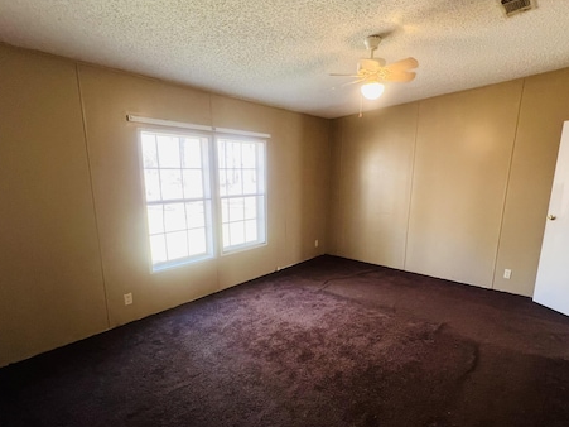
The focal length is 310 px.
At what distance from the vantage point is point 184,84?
3453 mm

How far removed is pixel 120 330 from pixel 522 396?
339 cm

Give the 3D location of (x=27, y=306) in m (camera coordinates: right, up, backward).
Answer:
(-1.97, -0.74, -2.65)

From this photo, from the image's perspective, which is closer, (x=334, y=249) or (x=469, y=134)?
(x=469, y=134)

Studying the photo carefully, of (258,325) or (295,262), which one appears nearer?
(258,325)

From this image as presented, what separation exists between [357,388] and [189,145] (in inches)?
117

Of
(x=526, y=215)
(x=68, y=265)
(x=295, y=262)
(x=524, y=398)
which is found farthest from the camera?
(x=295, y=262)

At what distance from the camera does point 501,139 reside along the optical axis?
352 centimetres

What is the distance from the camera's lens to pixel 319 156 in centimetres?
520

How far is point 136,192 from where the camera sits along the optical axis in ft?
10.5

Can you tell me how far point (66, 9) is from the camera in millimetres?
2043

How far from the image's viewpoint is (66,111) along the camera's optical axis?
9.11 feet

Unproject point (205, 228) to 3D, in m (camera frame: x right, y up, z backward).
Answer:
(-0.92, -0.20, -3.89)

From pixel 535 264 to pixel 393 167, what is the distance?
2271 mm

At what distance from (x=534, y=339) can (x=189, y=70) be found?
4003 mm

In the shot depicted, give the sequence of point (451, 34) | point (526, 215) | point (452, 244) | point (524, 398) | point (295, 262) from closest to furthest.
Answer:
point (524, 398) < point (451, 34) < point (526, 215) < point (452, 244) < point (295, 262)

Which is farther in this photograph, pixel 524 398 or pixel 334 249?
pixel 334 249

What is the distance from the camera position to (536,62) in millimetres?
2872

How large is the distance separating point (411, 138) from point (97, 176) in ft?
12.4

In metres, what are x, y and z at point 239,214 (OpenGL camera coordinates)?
(-0.57, -0.03, -4.29)

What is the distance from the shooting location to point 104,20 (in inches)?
85.3

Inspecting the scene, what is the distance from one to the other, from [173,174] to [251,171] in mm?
1118

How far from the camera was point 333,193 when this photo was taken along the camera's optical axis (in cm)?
543
